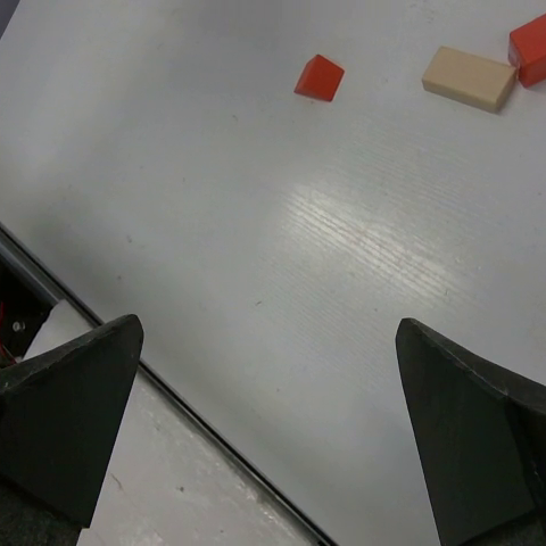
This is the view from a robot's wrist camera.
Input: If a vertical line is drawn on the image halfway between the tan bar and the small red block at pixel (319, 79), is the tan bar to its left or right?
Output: right
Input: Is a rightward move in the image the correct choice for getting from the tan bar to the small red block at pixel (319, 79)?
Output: no
